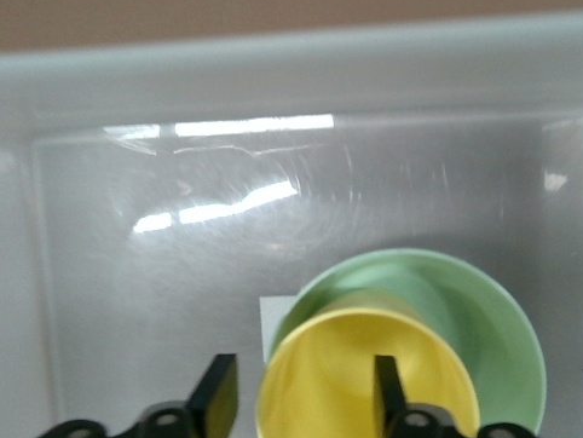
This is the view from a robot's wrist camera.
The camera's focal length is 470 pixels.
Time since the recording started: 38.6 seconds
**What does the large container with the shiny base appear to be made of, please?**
Translucent plastic

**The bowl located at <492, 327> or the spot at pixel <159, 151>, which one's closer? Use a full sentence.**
Between the bowl located at <492, 327> and the spot at pixel <159, 151>, the nearer to the camera turns out to be the bowl located at <492, 327>.

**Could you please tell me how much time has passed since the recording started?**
38.6 seconds have passed since the recording started.

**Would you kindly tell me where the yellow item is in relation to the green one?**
The yellow item is resting partly inside the green one.

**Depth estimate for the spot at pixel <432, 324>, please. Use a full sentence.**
The distance between the lens and the spot at pixel <432, 324> is 23 centimetres.

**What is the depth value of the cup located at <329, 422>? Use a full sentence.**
The cup located at <329, 422> appears at a camera distance of 19 centimetres.

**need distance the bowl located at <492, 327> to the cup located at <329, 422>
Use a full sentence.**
The vector from the bowl located at <492, 327> to the cup located at <329, 422> has a length of 9 centimetres.

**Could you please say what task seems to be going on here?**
Picking up or placing an item

